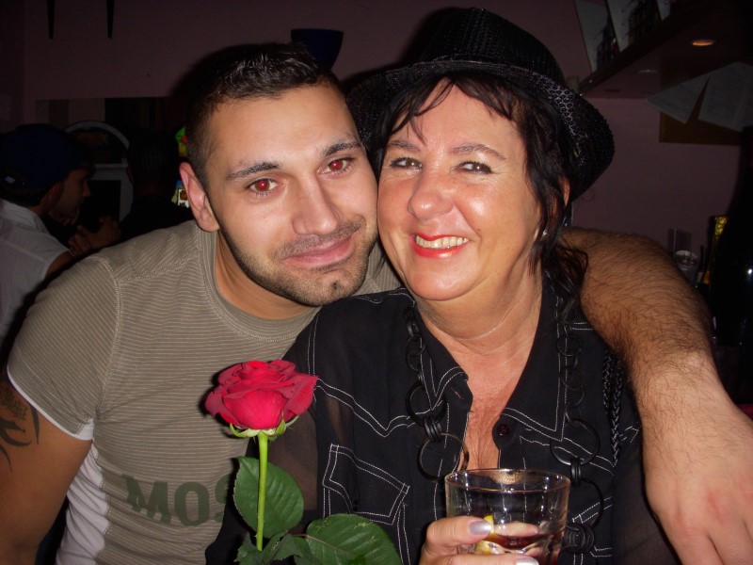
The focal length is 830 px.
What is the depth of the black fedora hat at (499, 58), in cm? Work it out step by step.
Endpoints: (350, 92), (613, 160)
Actual size ≈ 25.7 cm
Size in pixels = √((613 − 350)² + (160 − 92)²) = 272 px
Distance = focal length × actual size / size in pixels = 830 × 25.7 / 272 = 78.4 cm
